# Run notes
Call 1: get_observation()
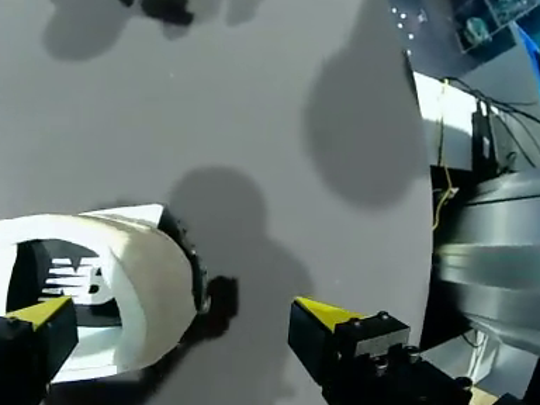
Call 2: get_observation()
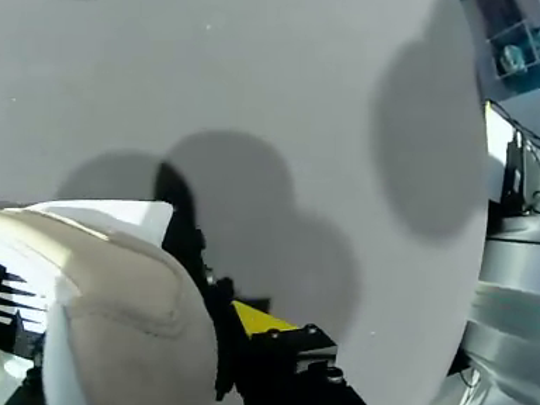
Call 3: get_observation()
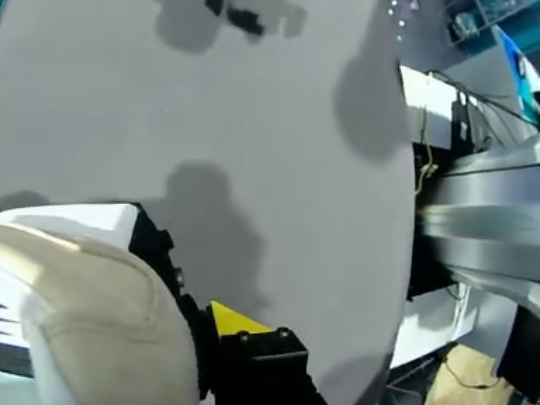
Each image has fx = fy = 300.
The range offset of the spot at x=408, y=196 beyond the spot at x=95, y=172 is 15.2 centimeters.
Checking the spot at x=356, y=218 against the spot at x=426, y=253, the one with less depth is the spot at x=356, y=218.
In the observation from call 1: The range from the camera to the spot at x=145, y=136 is 19.9 centimeters.
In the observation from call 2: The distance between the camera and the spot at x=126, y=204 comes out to 13.0 centimeters.
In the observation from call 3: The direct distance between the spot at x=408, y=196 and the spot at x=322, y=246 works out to 17.0 centimeters.
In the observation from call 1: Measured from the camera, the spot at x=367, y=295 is 24.7 centimeters away.
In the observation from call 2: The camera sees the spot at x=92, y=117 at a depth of 12.8 centimeters.
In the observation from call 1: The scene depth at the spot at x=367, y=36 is 27.6 centimeters.
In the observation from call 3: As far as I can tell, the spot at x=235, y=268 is 32.6 centimeters from the camera.
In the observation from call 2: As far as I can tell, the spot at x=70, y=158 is 12.5 centimeters from the camera.
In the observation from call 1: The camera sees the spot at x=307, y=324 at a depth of 9.6 centimeters.
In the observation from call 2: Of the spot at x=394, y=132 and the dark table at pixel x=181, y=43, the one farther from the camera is the spot at x=394, y=132.
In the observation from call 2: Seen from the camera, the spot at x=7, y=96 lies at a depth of 11.1 centimeters.
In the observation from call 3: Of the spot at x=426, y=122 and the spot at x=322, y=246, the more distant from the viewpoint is the spot at x=426, y=122.
